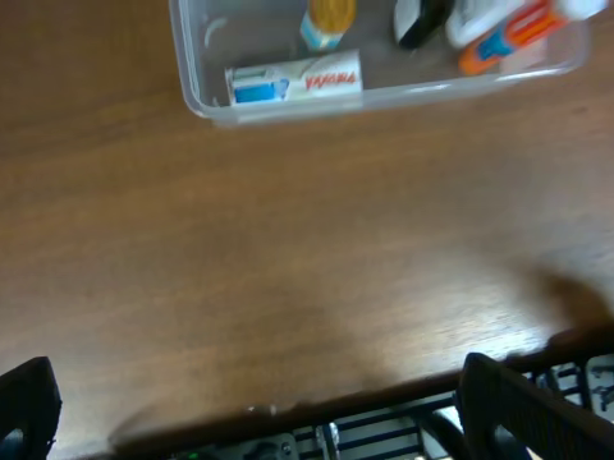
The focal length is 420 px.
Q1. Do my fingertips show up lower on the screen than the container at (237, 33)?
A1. yes

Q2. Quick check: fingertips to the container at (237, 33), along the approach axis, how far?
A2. 385 mm

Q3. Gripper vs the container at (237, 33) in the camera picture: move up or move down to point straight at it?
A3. up

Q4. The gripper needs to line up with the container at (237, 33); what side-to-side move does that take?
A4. left by 25 mm

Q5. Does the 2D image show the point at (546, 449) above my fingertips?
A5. no

